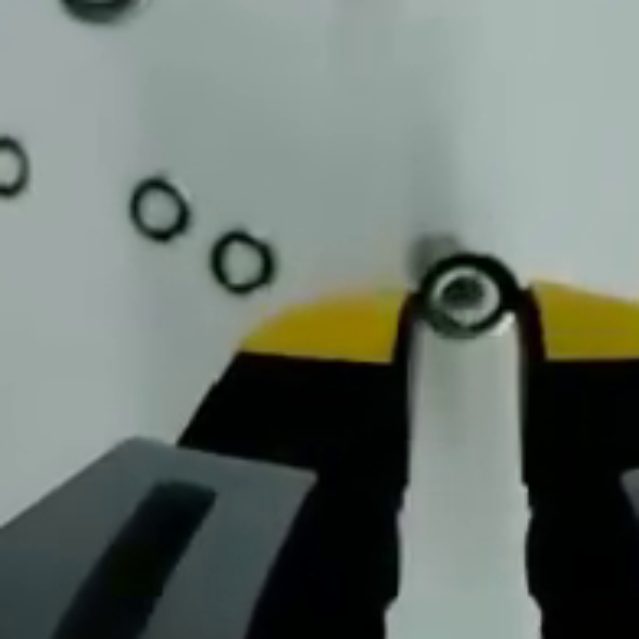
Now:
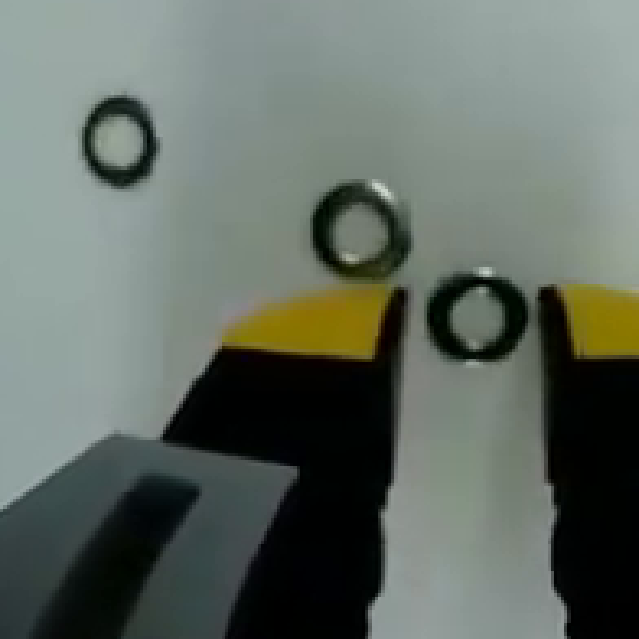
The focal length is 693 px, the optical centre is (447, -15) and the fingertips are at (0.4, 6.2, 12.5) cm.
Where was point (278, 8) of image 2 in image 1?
[96, 64]
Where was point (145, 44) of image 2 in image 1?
[12, 95]
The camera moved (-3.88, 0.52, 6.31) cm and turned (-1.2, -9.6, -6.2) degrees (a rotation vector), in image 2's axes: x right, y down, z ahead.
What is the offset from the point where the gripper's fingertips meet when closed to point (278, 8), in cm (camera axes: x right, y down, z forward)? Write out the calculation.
Same point in image 1: (96, 64)
Lens distortion: too large to triangulate
Depth by eye: about 13.4 cm
Right of the camera = (x - centre x) * depth / focal length = (278 - 447) * 13.4 / 693 = -3.3 cm
Down from the camera = (y - centre y) * depth / focal length = (8 - (-15)) * 13.4 / 693 = 0.4 cm
From the fingertips = (right, down, depth) - fingertips = (-3.3, 0.4, 13.4) - (0.4, 6.2, 12.5) = (-3.7, -5.8, 0.9) cm
Is that point where the fingertips would close? no
